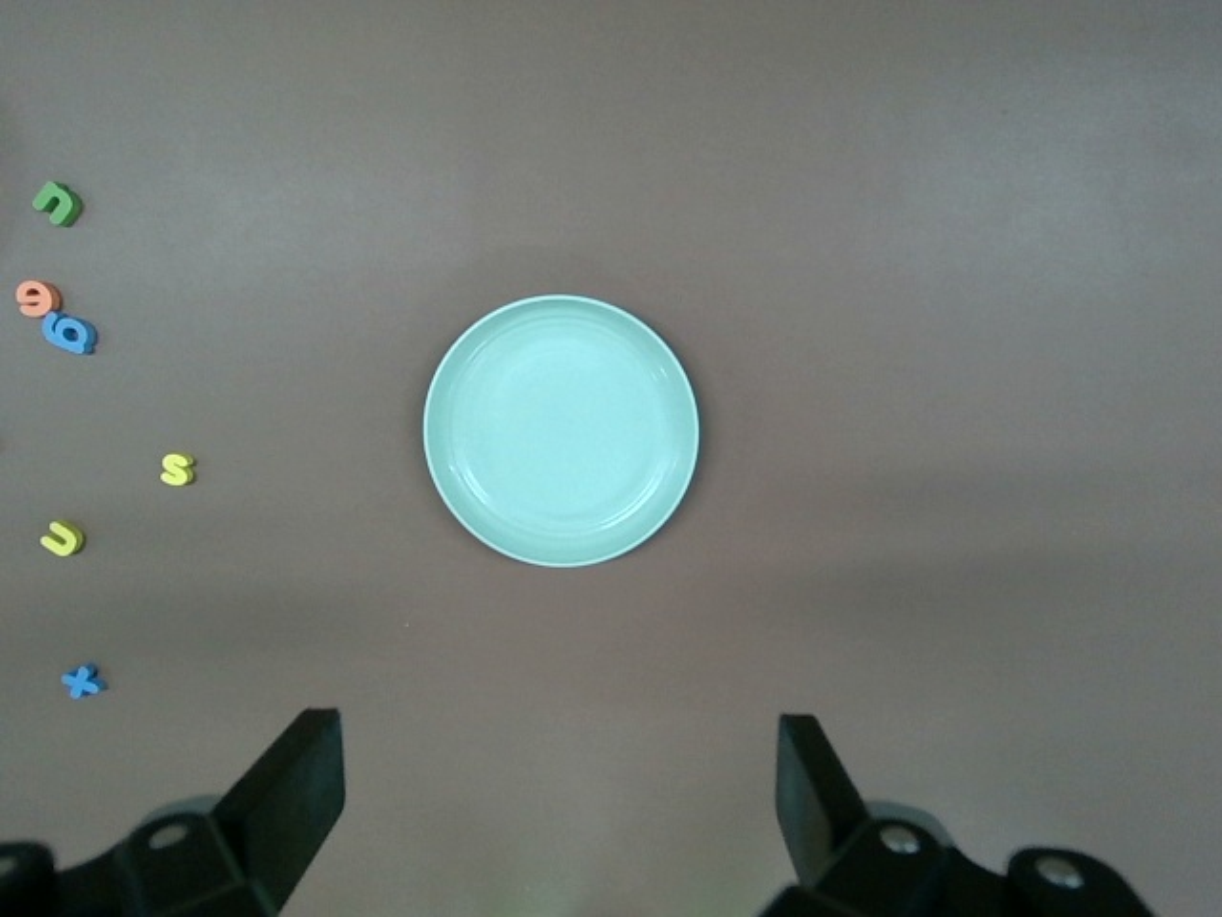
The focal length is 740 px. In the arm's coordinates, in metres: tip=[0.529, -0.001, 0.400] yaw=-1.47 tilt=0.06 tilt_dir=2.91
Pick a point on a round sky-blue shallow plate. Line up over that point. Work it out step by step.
Round sky-blue shallow plate: at (562, 421)
Going straight down, the gripper lands at: (605, 452)
Offset right in the image: about -0.033 m
Offset up in the image: about 0.024 m
Image right, in the arm's axes = (cos(yaw), sin(yaw)) = (cos(-1.47), sin(-1.47)) = (0.101, -0.995)
Image up, in the arm's axes = (-sin(yaw), cos(yaw)) = (0.995, 0.101)
Move = offset right * image right + offset up * image up = -0.033 * (0.101, -0.995) + 0.024 * (0.995, 0.101) = (0.021, 0.035) m
Target = tip + move = (0.529, -0.001) + (0.021, 0.035) = (0.550, 0.034) m
Length of the move = sqrt(0.021^2 + 0.035^2) = 0.041 m
Already lined up (within 0.02 m)? 0.041 >= 0.02, so no
